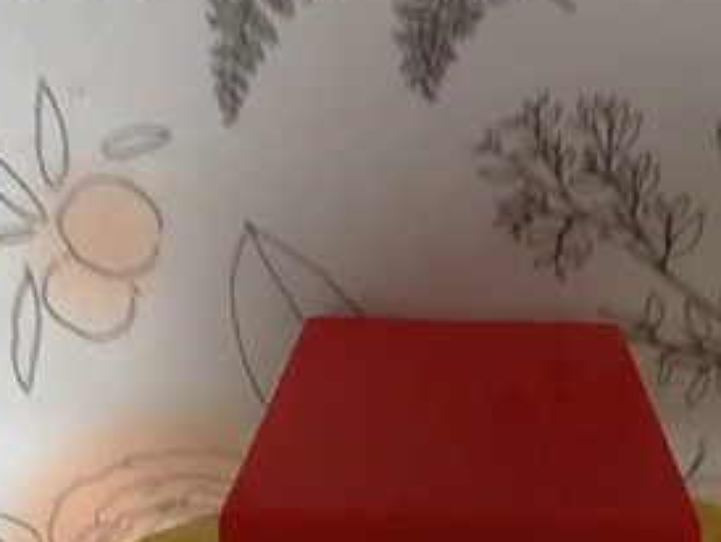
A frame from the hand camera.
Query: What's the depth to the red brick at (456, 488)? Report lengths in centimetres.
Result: 8 cm.
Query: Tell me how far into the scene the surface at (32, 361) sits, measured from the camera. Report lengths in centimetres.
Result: 11 cm.
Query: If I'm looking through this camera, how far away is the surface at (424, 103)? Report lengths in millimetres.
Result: 99 mm.
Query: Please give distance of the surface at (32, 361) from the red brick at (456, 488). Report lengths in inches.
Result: 2 in.
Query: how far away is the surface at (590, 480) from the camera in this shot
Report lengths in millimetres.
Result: 76 mm.
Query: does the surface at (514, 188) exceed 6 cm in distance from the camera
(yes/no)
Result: Yes.
